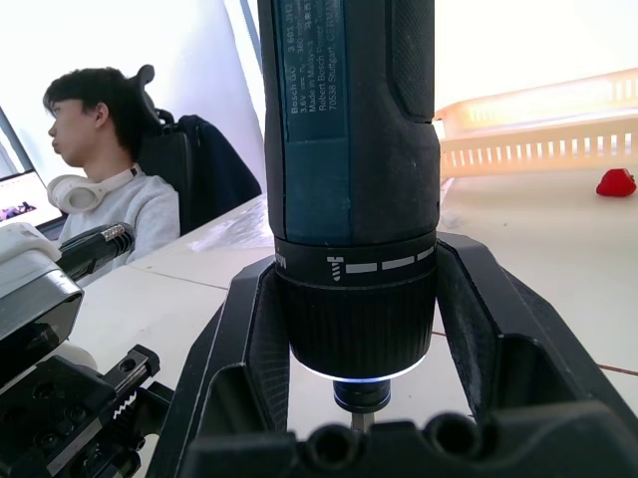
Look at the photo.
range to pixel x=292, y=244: 79 millimetres
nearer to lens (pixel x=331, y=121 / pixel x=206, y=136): pixel x=331, y=121
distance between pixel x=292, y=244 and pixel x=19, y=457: 112 millimetres
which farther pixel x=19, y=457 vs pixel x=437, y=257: pixel x=19, y=457
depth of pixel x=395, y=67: 68 millimetres
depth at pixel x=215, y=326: 70 millimetres
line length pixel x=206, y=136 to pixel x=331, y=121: 958 millimetres
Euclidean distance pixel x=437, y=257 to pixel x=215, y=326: 49 millimetres
